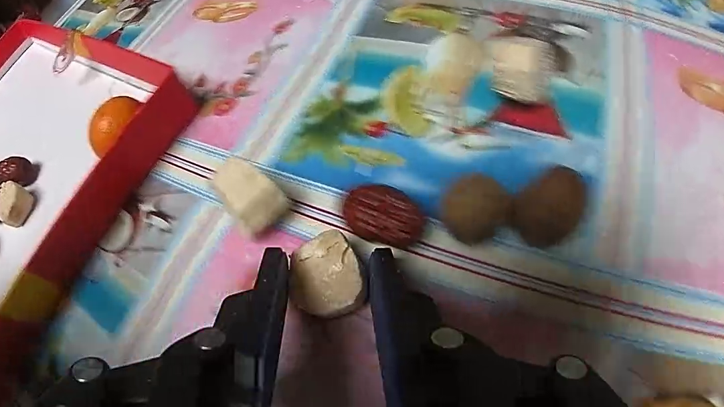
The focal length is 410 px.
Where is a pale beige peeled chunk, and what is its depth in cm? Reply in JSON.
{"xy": [326, 285], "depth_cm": 11.6}
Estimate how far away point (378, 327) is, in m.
0.093
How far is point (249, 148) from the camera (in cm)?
17.0
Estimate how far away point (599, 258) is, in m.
0.106
